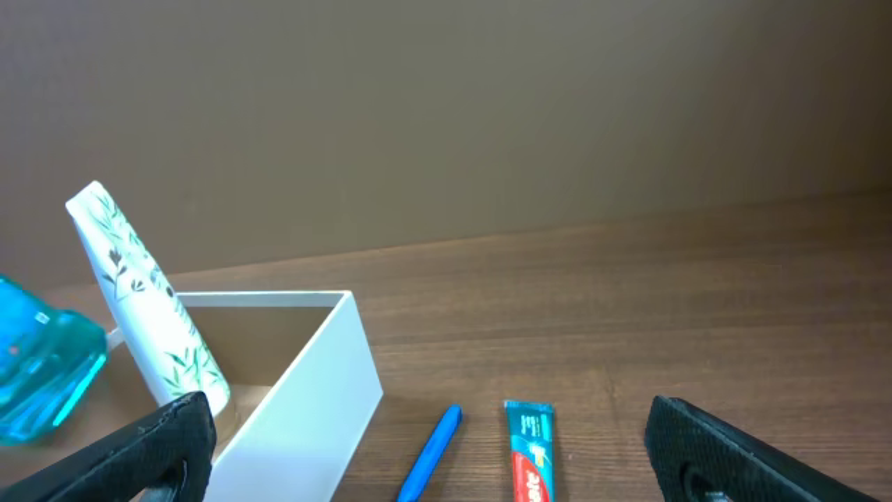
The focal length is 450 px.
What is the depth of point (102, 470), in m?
0.063
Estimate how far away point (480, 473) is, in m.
0.293
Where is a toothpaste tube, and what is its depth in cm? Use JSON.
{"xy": [531, 416], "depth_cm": 31.7}
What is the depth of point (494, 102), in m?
0.543
